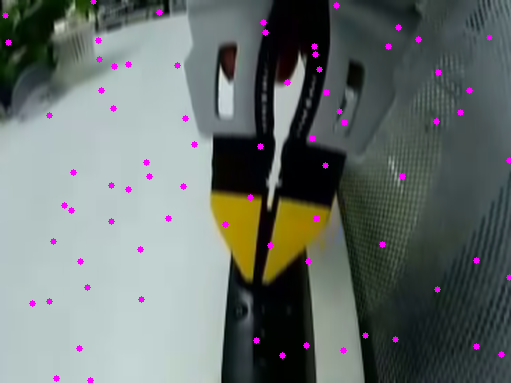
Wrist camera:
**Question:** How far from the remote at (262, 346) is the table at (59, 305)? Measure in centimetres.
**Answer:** 13.2

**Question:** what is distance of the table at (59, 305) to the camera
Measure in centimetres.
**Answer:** 14.5

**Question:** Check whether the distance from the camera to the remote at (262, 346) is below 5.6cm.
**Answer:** No.

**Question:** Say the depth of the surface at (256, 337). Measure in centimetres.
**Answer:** 11.7

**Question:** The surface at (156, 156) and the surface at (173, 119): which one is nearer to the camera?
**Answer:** surface at (156, 156)

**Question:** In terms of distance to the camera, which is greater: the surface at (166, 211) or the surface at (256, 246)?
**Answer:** surface at (166, 211)

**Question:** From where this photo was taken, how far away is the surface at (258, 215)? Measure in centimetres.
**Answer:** 11.7

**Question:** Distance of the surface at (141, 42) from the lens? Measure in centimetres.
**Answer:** 71.6

